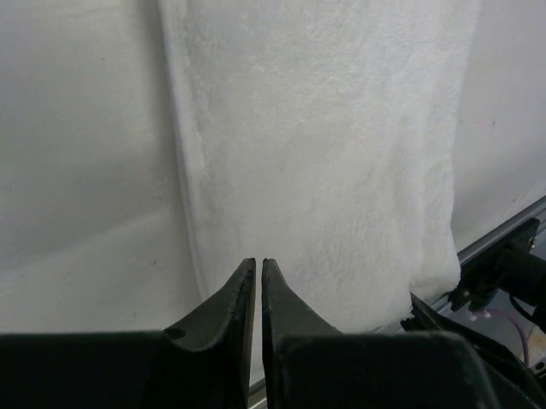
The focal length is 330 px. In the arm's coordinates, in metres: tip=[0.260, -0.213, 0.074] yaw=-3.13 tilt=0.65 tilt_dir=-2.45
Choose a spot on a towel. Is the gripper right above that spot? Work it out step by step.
Towel: pixel (316, 106)
Going straight down, the gripper lands at: (208, 207)
Gap right in the image ≈ 0.076 m
Gap up in the image ≈ 0.053 m
Image right, in the arm's axes = (cos(yaw), sin(yaw)) = (cos(-3.13), sin(-3.13)) = (-1.000, -0.012)
Image up, in the arm's axes = (-sin(yaw), cos(yaw)) = (0.012, -1.000)
Move = gap right * image right + gap up * image up = 0.076 * (-1.000, -0.012) + 0.053 * (0.012, -1.000) = (-0.075, -0.054) m
Target = tip + move = (0.260, -0.213) + (-0.075, -0.054) = (0.185, -0.267) m
Length of the move = sqrt((-0.075)^2 + (-0.054)^2) = 0.092 m
Lined up (within 0.02 m)? 0.092 >= 0.02, so no
